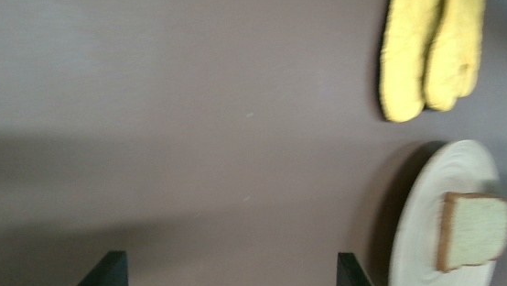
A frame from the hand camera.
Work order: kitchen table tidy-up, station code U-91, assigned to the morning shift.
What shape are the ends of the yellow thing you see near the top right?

Rounded

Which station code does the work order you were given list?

U-91

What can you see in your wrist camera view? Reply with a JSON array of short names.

["plate", "slice of bread", "yellow object with rounded ends", "table surface", "gripper fingers"]

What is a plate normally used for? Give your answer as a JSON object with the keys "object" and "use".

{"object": "plate", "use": "holding or serving food"}

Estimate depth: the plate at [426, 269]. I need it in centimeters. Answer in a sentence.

From the viewpoint of this photo, the plate at [426, 269] is 50.2 centimeters away.

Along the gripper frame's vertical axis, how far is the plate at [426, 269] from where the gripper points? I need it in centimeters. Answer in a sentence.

In the end effector frame, the vertical misalignment between the approach axis and the plate at [426, 269] is 17.2 centimeters down.

